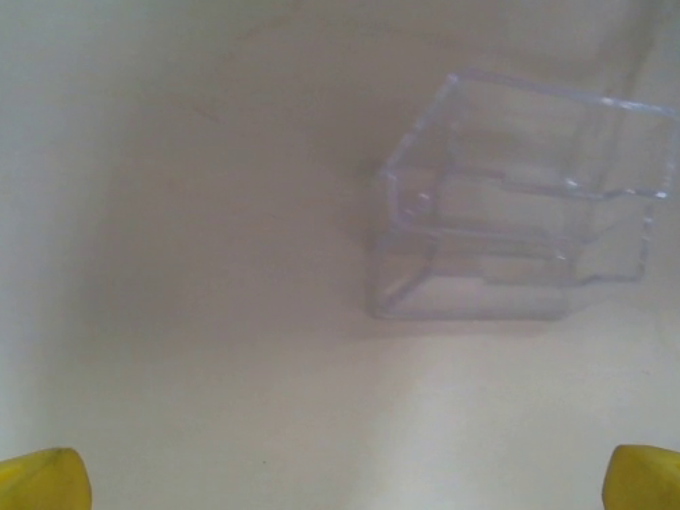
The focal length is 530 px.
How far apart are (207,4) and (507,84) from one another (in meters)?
0.142

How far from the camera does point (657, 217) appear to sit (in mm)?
289

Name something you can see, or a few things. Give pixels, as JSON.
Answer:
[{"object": "clear tray", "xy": [525, 211]}]

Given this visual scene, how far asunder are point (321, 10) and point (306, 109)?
4.4cm

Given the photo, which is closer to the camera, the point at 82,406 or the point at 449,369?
the point at 82,406

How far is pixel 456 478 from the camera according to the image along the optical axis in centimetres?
23.3

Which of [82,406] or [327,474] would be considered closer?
[82,406]

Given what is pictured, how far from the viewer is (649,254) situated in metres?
0.285

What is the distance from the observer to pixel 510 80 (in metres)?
0.258

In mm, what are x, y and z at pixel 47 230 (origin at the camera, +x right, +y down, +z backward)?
(-101, -9, -181)

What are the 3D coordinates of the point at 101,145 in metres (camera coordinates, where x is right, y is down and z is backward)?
(-0.085, -0.039, -0.190)

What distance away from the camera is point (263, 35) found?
214 mm

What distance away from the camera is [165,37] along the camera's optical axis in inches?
7.88

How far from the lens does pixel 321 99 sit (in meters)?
0.221

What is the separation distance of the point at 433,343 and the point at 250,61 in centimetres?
14.0

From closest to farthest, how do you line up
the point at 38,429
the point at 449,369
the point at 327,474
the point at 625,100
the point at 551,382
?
the point at 38,429, the point at 327,474, the point at 449,369, the point at 551,382, the point at 625,100

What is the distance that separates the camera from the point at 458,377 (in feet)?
0.775

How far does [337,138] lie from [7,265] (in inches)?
5.15
